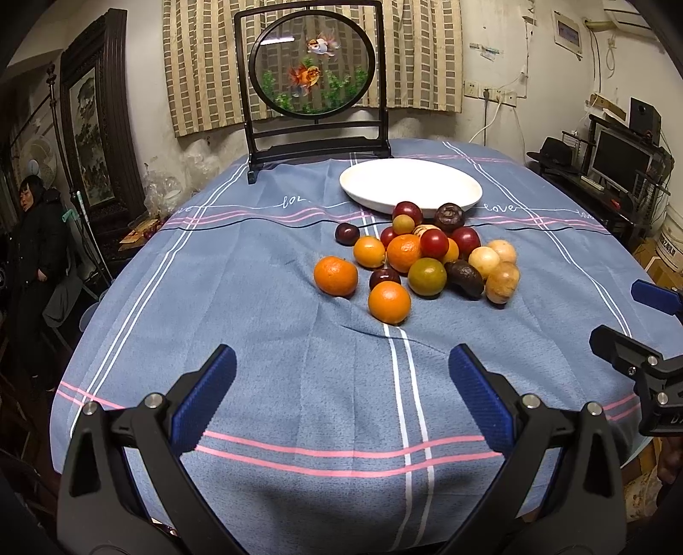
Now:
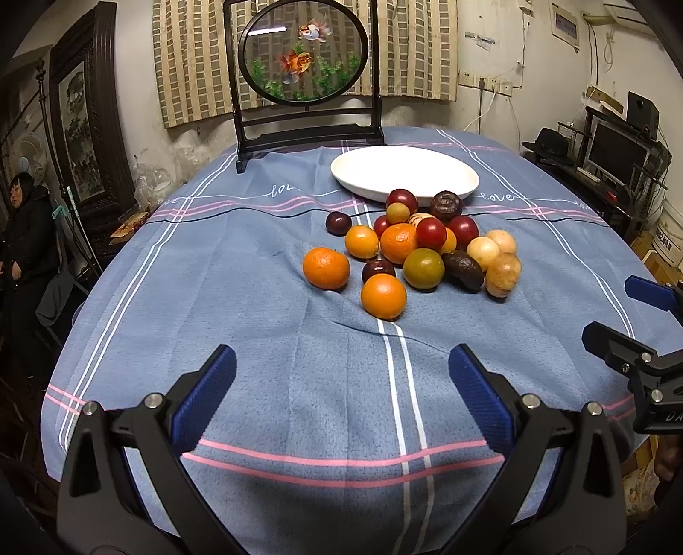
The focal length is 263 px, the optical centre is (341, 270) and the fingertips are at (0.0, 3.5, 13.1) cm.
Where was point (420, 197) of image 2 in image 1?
[425, 209]
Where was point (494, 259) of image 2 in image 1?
[494, 267]
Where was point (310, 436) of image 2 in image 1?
[319, 430]
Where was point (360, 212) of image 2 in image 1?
[368, 224]
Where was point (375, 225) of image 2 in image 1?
[381, 236]
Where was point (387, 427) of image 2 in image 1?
[391, 423]
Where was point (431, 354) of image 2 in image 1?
[433, 356]
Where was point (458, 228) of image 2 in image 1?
[460, 238]
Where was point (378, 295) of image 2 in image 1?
[384, 301]
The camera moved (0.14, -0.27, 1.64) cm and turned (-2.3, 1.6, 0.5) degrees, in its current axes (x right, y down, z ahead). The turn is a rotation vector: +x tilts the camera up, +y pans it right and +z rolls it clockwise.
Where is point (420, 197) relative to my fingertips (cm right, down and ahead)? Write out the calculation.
In image 1: (425, 209)
Lens distortion: small
With the camera's turn undone = (425, 209) rotated by (2.3, -1.6, -0.5) degrees = (417, 198)
Shift in x = 417 - 420 = -3 px, too small to triangulate
Estimated depth: about 32.3 cm
Right of the camera: about 10.3 cm
Down from the camera: about -9.6 cm
Offset = (right, down, depth) - fingertips = (10.3, -9.6, 32.3) - (0.0, 3.5, 13.1) = (10.3, -13.1, 19.2) cm
Would the fingertips close on that exact spot? no
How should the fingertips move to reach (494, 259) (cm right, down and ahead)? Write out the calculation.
In image 1: (494, 267)
Lens distortion: too large to triangulate
Estimated depth: about 22.6 cm
Right of the camera: about 15.0 cm
Down from the camera: about -1.1 cm
Offset = (right, down, depth) - fingertips = (15.0, -1.1, 22.6) - (0.0, 3.5, 13.1) = (15.0, -4.6, 9.5) cm
Would the fingertips close on that exact spot? no
